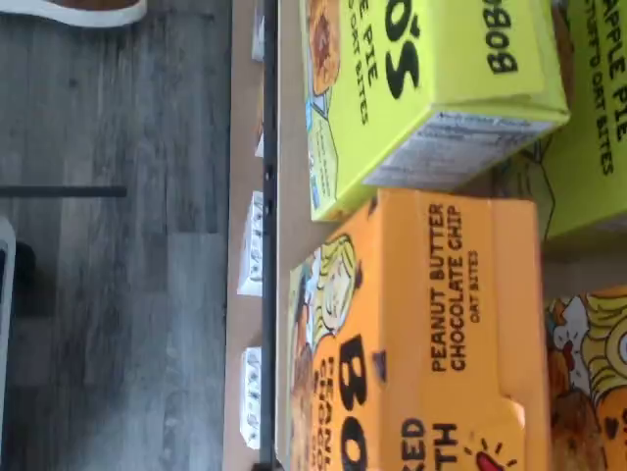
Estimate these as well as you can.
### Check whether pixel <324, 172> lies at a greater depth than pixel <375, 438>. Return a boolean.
true

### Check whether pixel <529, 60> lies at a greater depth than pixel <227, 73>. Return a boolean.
false

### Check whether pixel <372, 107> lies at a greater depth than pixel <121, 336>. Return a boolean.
false

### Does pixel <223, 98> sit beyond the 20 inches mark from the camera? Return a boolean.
true

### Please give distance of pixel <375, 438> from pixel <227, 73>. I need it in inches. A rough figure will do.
roughly 41 inches

